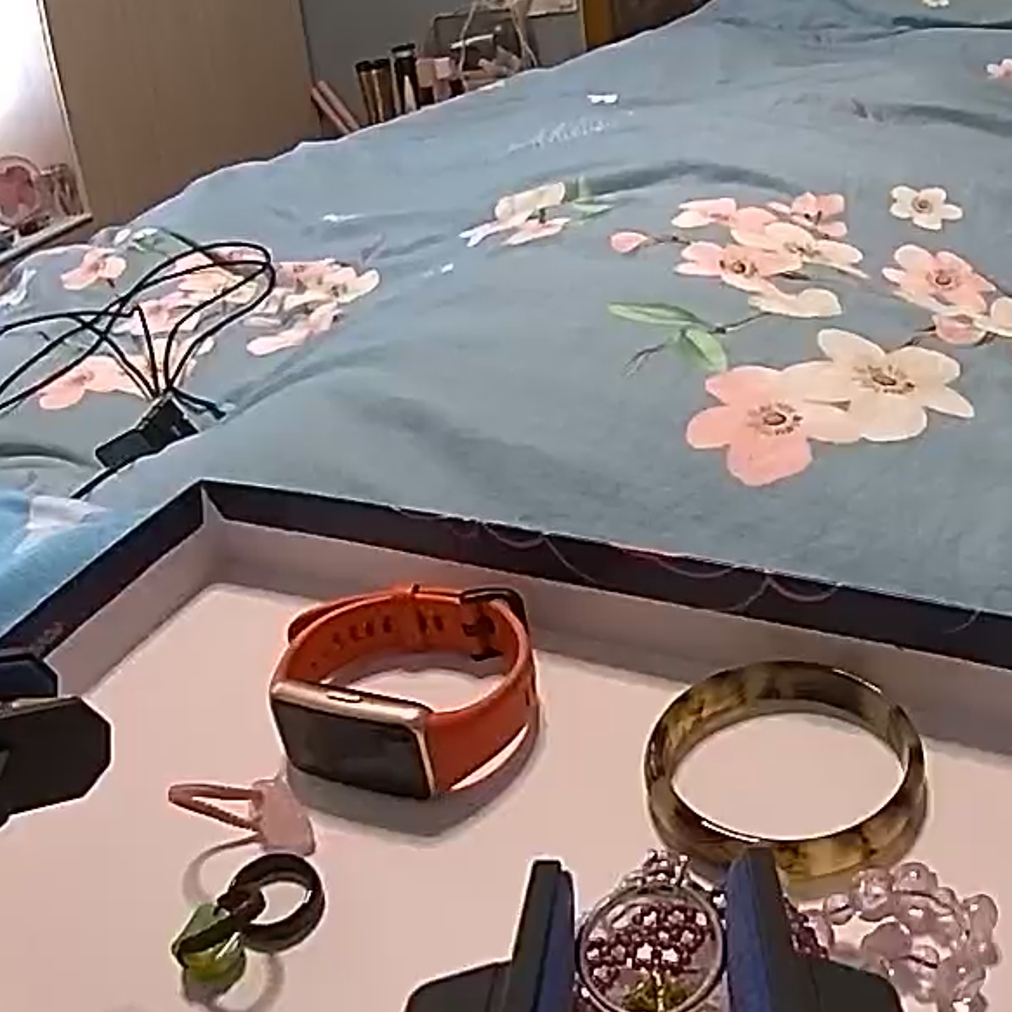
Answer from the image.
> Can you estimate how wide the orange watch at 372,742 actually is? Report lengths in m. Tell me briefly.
My estimate is 0.06 meters.
